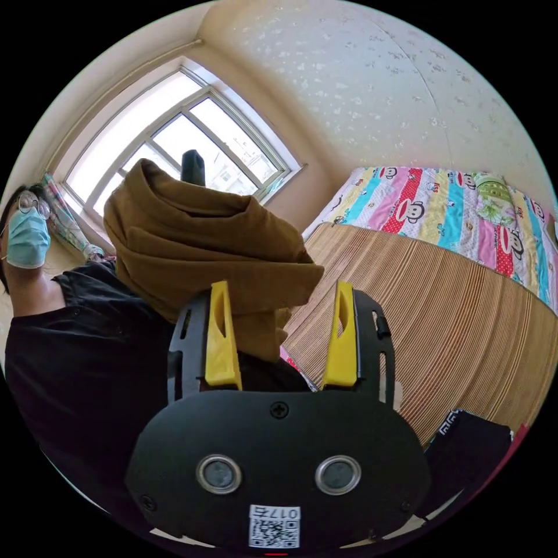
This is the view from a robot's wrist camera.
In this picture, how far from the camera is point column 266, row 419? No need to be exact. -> Estimated at 4 cm.
